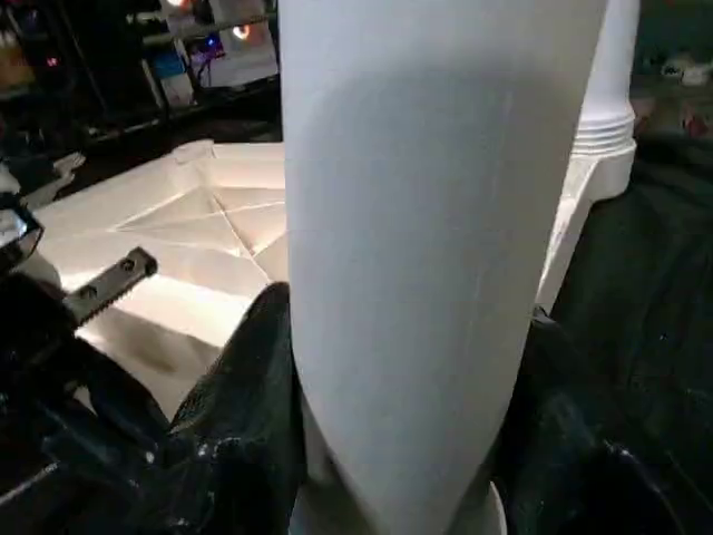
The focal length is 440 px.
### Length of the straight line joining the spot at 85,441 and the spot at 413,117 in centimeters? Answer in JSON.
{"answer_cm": 22.4}

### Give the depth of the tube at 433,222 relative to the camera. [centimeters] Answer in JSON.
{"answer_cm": 5.0}

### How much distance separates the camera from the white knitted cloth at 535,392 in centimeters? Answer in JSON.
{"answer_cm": null}

